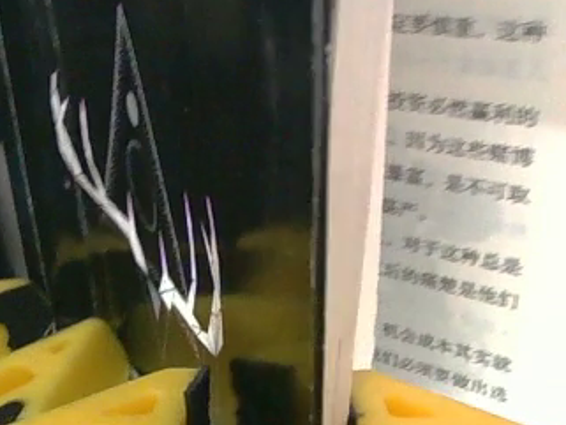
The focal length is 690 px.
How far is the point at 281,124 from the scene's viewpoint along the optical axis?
0.06 m

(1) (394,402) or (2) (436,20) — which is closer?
(1) (394,402)

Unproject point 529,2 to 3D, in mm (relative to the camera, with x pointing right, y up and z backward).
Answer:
(39, 34, -109)

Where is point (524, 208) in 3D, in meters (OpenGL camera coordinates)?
(0.043, 0.001, -0.124)

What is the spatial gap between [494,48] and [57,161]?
0.08 meters

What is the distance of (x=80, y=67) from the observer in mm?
103

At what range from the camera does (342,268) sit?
0.07 m

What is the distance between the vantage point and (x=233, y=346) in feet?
0.29

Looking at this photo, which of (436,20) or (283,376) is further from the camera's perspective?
(436,20)

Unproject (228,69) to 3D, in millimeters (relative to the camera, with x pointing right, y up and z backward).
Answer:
(-6, 15, -69)

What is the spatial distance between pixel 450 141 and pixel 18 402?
0.09m

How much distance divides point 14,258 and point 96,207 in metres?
0.10

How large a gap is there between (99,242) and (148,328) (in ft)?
0.06

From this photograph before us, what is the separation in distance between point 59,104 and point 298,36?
0.07 m

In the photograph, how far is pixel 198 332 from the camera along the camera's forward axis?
3.78 inches

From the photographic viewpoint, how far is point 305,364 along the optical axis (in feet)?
0.24

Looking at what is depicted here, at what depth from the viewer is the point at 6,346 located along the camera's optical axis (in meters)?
0.18

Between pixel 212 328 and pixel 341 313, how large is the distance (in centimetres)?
2.6

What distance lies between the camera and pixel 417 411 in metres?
0.08

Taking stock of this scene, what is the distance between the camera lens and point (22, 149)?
142mm

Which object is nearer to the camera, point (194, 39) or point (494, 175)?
point (194, 39)
